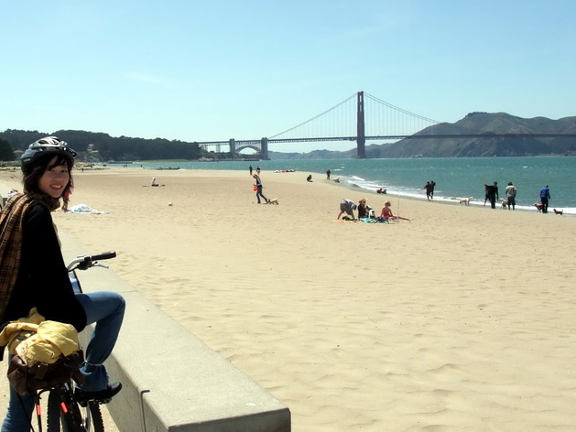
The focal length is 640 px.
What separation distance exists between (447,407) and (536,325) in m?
2.51

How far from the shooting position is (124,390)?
10.3ft

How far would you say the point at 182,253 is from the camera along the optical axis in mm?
9984

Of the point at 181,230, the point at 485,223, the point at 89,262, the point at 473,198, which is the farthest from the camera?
the point at 473,198

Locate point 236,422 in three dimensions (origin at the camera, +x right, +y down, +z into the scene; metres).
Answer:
(-0.21, 0.82, 2.58)

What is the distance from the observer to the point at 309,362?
15.0 feet

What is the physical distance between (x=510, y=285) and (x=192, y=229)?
7.60 m

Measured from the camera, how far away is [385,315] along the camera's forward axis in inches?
241

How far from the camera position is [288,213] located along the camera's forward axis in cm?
1960

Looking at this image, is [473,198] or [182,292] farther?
[473,198]

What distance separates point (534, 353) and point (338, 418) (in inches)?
82.8

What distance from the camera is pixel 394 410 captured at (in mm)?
3763

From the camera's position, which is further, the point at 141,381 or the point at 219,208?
the point at 219,208

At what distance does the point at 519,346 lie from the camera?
5219mm

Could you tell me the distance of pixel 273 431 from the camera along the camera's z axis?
2672 millimetres

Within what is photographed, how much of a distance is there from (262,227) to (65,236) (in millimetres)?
6576

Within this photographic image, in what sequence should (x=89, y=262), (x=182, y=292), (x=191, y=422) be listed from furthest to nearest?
(x=182, y=292) → (x=89, y=262) → (x=191, y=422)

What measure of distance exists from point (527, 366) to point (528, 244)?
843 cm

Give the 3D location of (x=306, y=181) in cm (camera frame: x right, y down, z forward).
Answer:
(147, -286, 5343)

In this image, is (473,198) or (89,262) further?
(473,198)

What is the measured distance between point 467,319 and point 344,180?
170 feet

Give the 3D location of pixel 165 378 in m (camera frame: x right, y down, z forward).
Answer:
(-0.57, 0.75, 2.96)

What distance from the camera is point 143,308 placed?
4365 mm
